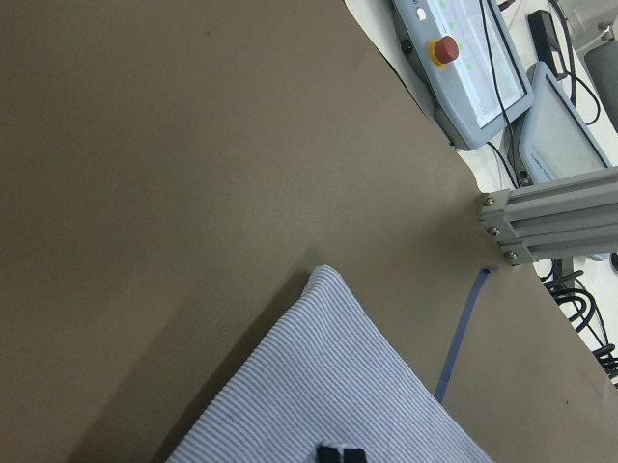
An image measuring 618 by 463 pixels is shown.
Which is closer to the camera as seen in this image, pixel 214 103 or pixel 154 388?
pixel 154 388

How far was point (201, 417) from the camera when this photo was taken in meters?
0.204

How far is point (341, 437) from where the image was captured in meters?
0.246

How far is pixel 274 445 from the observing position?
0.222 m

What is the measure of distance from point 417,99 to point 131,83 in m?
0.406

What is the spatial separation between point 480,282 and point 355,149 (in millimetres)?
166

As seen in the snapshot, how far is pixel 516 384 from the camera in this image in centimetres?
39.2

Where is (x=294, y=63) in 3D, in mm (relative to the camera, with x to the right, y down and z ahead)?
(-9, -110, 289)

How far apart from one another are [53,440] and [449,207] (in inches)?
12.07

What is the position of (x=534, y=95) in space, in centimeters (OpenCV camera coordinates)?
(34.5, -21.2, 68.7)

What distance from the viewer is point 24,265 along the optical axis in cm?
18.0

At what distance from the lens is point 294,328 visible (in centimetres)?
24.2

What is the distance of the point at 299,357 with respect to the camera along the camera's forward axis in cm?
24.0

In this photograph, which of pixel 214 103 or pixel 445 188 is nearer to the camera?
pixel 214 103

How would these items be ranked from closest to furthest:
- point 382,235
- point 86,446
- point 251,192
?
point 86,446, point 251,192, point 382,235

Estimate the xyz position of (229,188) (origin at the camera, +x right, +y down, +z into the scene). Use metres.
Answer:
(-0.044, -0.025, 0.245)

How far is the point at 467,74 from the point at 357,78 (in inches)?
12.20

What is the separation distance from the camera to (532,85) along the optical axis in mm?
702

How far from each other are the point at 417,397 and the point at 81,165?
0.234 m

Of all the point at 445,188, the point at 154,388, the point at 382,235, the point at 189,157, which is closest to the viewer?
the point at 154,388

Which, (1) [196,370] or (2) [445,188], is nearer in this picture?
(1) [196,370]

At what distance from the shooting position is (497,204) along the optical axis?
378 millimetres

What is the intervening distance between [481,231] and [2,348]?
34.7 cm
